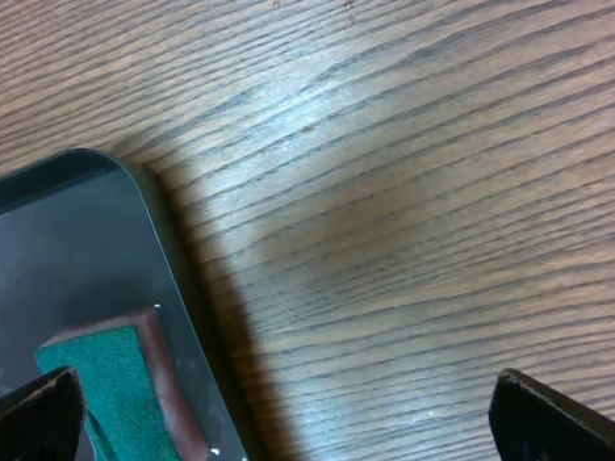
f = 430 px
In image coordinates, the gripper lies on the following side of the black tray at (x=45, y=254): right.
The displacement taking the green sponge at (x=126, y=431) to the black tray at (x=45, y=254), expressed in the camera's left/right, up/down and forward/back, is 1.9 in to the left, 3.4 in up and 0.6 in forward.
